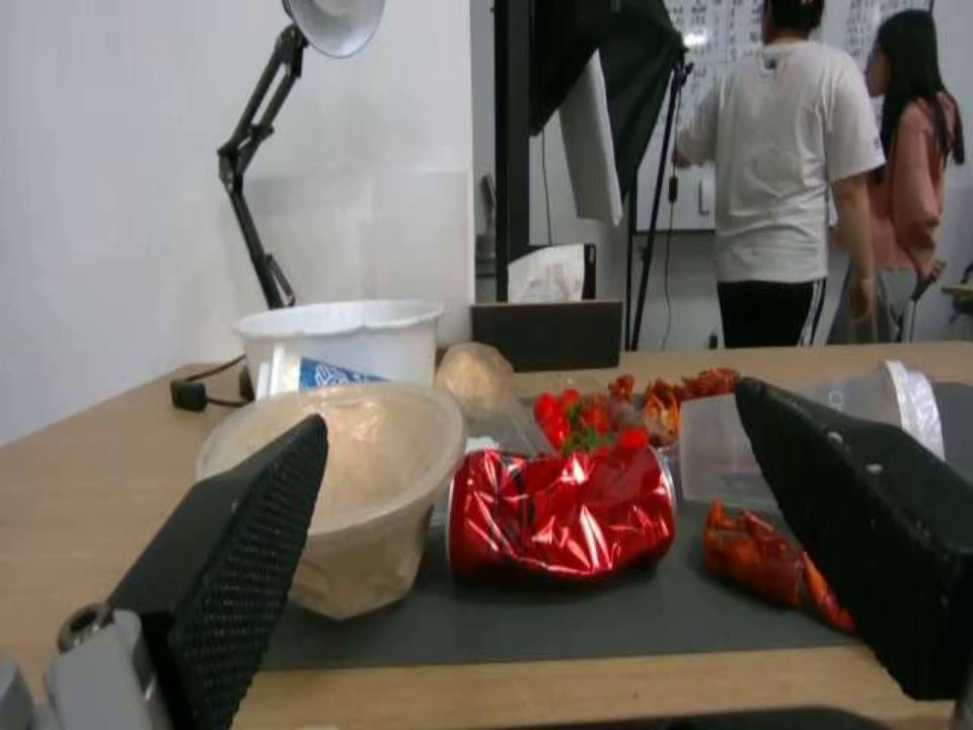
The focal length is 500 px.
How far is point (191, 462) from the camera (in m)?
0.469
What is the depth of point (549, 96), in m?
1.143
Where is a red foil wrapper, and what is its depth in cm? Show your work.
Location: (558, 512)
Edge pixels: (449, 520), (674, 510)
Size in pixels = √((674 − 449)² + (520 − 510)²) = 225 px
Real size ≈ 12.8 cm
Depth = focal length × real size ÷ size in pixels = 500 × 12.8 ÷ 225 = 28.4 cm
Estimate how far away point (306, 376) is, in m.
0.408
